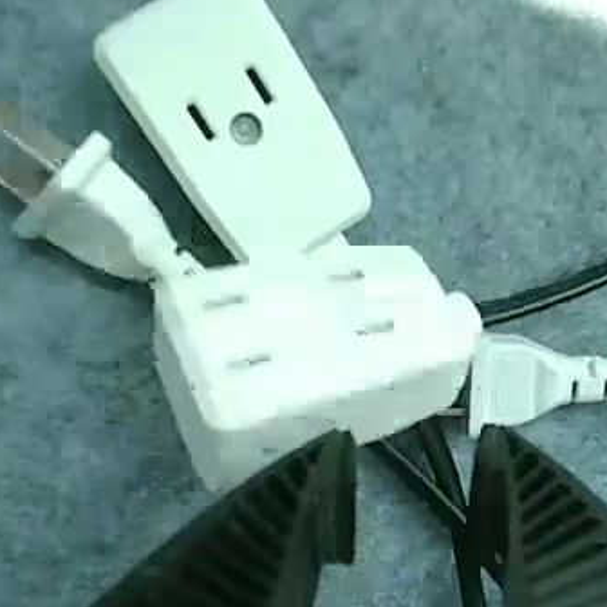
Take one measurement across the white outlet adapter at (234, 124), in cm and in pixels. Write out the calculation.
Physical span ≈ 3.1 cm
Edges: (167, 165), (310, 78)
Span in the image = sqrt((310 - 167)^2 + (165 - 78)^2) = 167 px
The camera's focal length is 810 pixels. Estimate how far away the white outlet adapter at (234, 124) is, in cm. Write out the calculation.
Distance = focal length * physical span / span in the image = 810 * 3.1 / 167 = 15.0 cm
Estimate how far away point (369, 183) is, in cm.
17.9
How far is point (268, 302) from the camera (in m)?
0.152
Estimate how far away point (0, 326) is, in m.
0.163
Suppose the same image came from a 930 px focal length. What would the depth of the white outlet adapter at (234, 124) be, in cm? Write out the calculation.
Distance = focal length * physical span / span in the image = 930 * 3.1 / 167 = 17.3 cm
